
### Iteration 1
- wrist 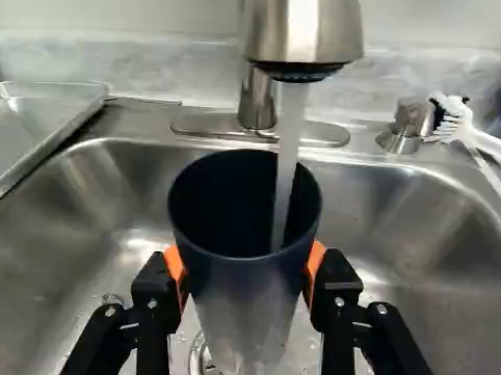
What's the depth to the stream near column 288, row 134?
Approx. 0.128 metres
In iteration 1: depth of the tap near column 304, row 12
Approx. 0.095 metres

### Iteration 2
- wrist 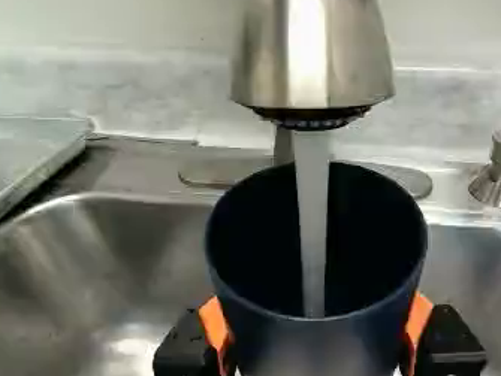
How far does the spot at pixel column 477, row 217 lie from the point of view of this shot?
Approx. 0.294 metres
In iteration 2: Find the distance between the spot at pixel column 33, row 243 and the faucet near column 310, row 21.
Approx. 0.369 metres
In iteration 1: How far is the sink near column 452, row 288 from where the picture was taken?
Approx. 0.306 metres
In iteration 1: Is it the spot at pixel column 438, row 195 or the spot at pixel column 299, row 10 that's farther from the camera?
The spot at pixel column 438, row 195
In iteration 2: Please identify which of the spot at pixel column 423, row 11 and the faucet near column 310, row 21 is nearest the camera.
The faucet near column 310, row 21
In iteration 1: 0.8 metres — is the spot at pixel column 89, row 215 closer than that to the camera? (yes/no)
Yes
